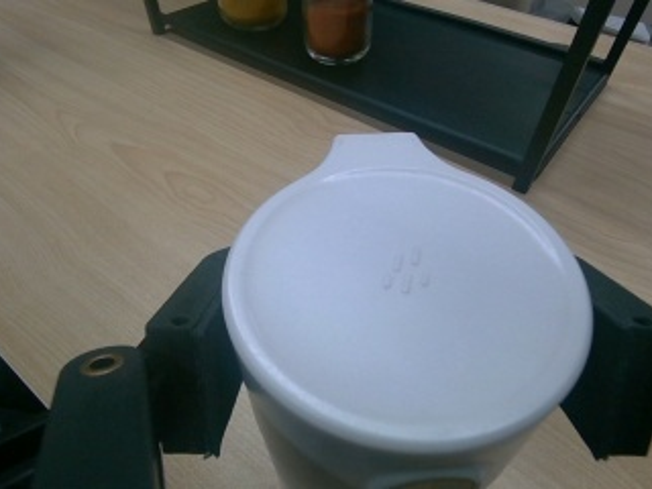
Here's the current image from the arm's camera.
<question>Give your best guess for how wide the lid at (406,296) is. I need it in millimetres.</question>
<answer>60 mm</answer>
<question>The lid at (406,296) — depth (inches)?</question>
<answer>2.9 in</answer>
